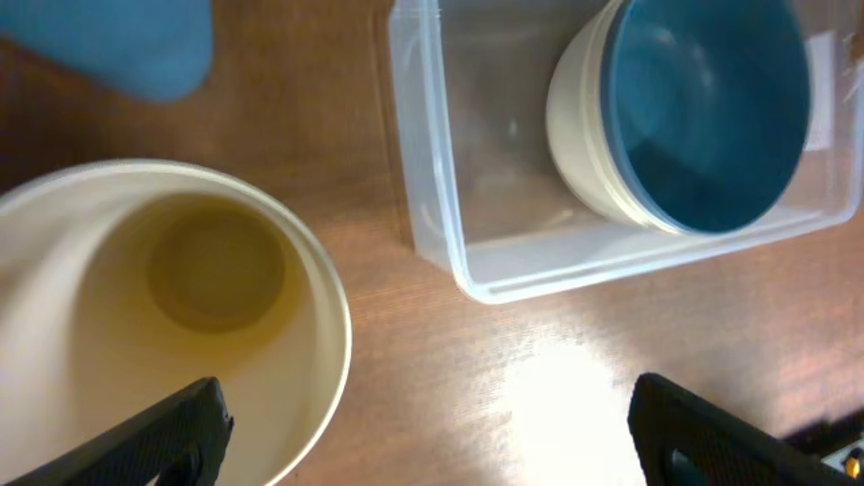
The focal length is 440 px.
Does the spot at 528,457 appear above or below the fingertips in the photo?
Below

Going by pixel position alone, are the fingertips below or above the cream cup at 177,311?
Below

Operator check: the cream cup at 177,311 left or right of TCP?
left

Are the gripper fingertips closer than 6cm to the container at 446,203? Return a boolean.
False

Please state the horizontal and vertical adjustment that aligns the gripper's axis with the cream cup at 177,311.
14.5cm to the left, 7.0cm down

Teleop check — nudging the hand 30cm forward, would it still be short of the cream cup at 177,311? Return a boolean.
False

